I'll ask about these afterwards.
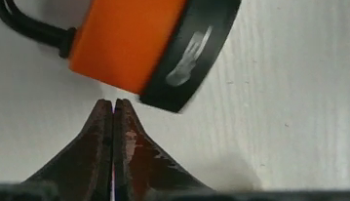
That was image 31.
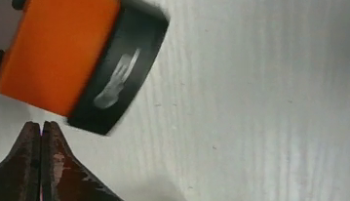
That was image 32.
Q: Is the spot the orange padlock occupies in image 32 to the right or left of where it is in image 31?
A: left
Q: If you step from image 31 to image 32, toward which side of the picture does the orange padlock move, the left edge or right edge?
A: left edge
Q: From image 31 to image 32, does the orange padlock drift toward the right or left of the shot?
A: left
